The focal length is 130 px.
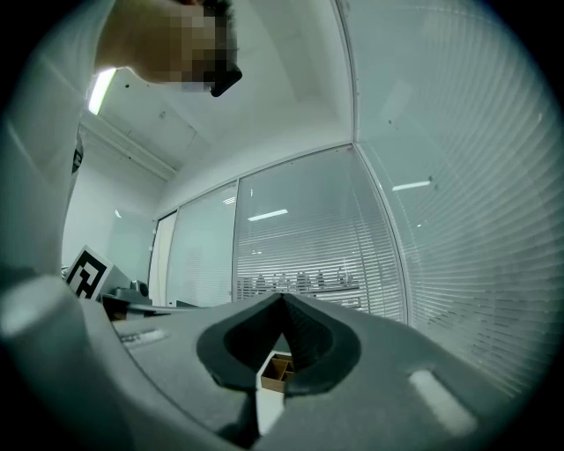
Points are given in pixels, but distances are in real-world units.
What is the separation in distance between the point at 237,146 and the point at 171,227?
1.521m

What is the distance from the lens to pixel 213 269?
1109 millimetres

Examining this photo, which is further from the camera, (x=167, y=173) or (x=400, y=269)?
(x=167, y=173)

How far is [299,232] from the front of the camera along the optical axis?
93.7cm

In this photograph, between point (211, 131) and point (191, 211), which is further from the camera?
point (211, 131)

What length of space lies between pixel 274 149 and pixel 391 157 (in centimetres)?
108.9

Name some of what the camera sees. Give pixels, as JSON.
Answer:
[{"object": "container", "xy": [278, 370]}]

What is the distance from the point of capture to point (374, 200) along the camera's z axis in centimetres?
81.5

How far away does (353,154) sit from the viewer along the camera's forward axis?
3.191 feet

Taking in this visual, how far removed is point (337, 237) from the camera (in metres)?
0.836

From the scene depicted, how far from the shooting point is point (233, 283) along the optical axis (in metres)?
0.992

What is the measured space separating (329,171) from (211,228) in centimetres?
123.0

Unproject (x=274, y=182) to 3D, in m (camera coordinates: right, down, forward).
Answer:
(-0.081, -0.371, 1.159)

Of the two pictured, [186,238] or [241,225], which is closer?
[241,225]

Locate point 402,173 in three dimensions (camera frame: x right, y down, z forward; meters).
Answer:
(0.568, -0.242, 0.494)

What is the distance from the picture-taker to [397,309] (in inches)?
22.26

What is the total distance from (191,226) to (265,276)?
45.61 inches

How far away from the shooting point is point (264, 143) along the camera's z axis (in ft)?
4.536
